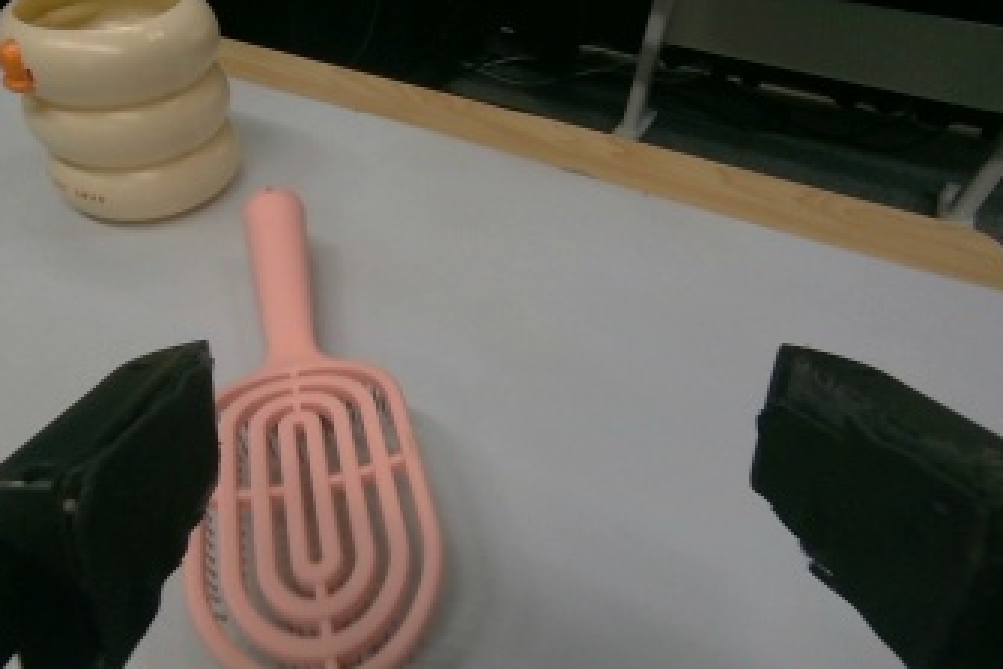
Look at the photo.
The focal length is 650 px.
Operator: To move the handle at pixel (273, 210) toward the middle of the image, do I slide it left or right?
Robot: right
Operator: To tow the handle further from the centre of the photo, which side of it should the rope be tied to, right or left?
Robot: left
